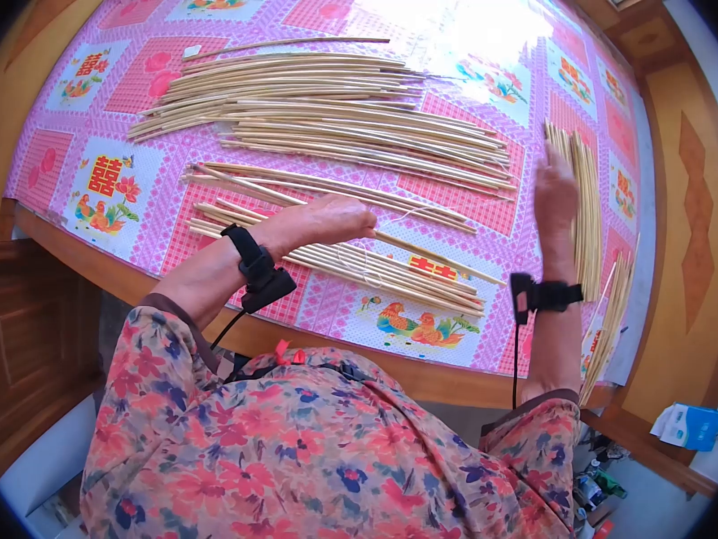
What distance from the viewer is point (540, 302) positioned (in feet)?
0.989

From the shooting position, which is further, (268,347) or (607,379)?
(607,379)

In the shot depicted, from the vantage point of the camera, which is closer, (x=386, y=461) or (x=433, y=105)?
(x=386, y=461)

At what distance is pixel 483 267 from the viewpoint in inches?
21.56

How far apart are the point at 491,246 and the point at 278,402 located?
1.707 feet

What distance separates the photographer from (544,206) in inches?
11.40

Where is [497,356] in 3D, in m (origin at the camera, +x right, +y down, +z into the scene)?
(0.326, 0.204, 0.568)

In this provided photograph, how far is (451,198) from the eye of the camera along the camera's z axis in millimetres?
528

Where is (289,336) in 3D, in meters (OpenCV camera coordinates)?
(-0.129, 0.125, 0.494)

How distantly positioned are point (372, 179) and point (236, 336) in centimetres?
39.9

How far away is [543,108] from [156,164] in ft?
3.274

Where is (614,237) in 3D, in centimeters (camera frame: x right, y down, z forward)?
(91.2, -11.2, 65.9)

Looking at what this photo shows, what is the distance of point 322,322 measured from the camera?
500mm

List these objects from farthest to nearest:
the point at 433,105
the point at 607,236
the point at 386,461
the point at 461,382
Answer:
1. the point at 607,236
2. the point at 461,382
3. the point at 433,105
4. the point at 386,461

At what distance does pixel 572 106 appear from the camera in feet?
1.950

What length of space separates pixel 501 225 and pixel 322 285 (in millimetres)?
408

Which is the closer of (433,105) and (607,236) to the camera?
(433,105)

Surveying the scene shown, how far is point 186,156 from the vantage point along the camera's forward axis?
17.12 inches

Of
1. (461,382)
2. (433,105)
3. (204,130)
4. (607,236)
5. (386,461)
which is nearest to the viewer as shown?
(386,461)

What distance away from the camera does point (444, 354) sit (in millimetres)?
546

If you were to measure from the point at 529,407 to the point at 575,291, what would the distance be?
15.4cm

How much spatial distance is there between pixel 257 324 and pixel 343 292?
0.568 feet

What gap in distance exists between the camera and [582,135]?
616mm
